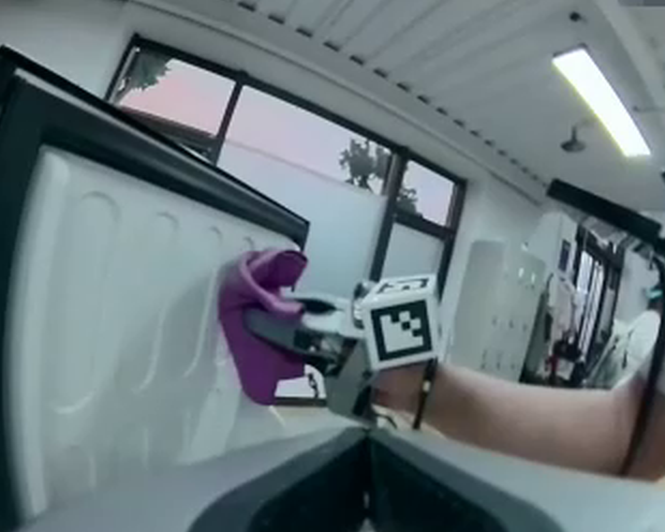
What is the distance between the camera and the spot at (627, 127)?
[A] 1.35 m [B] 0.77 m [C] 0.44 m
A
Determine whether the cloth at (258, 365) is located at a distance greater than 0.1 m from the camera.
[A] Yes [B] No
A
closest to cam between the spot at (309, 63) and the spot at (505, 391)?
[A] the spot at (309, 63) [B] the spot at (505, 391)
B
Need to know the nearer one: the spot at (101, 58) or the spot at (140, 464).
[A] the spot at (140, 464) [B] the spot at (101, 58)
A
